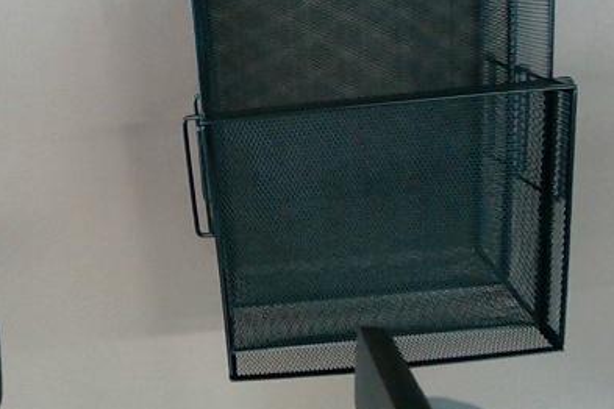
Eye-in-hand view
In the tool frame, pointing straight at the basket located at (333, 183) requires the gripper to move down.
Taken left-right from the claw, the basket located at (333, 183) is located 11.6 centimetres right.
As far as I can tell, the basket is 56.0 centimetres from the camera.
